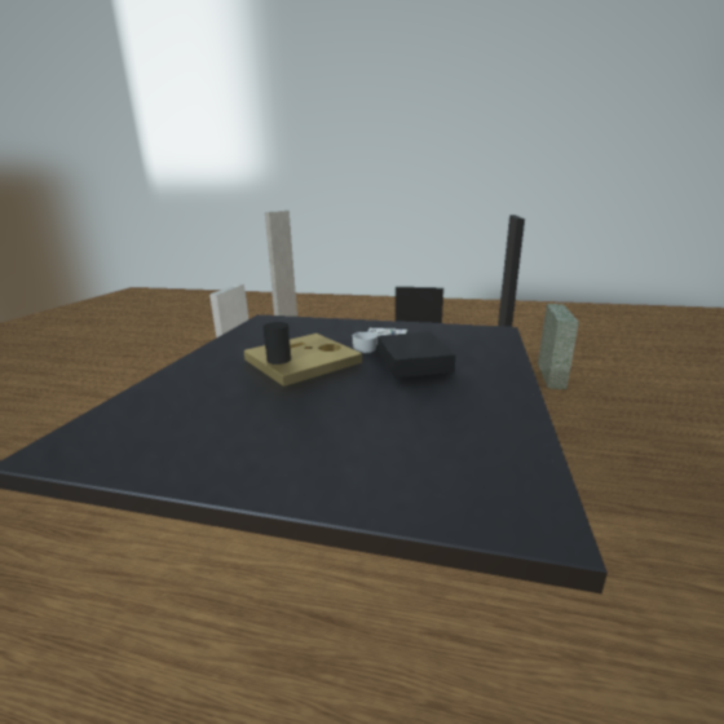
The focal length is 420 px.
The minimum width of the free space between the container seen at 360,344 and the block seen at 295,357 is 0.029 m.
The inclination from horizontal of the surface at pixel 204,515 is 90 deg.
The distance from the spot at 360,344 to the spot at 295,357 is 0.147 m.
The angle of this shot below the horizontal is 22 deg.
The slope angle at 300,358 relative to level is 0 deg.
